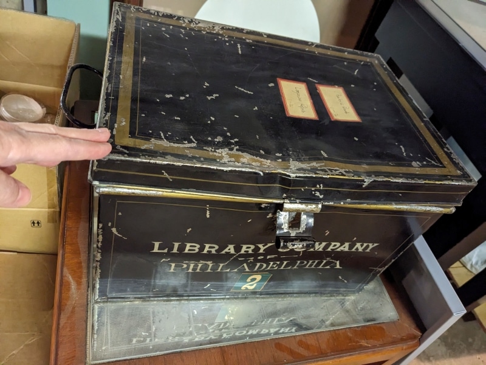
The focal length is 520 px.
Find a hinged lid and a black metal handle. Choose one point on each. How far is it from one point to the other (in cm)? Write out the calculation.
Hinged lid: pixel (264, 117), depth ≈ 55.0 cm
Black metal handle: pixel (67, 89), depth ≈ 55.7 cm
Gap across the image ≈ 21.2 cm
Depth gap = 55.7 - 55.0 = 0.7 cm
Distance = √(gap across the image² + depth gap²) = √(21.2² + 0.7²) = 21.2 cm
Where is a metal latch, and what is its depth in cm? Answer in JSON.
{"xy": [296, 225], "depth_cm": 52.9}
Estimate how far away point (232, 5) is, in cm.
75.8
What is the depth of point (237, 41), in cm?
64.6
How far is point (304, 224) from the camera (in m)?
0.53
